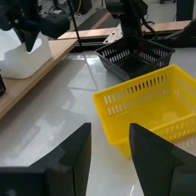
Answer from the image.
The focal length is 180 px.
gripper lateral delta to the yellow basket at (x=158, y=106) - right by 11 cm
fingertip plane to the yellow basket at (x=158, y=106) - 21 cm
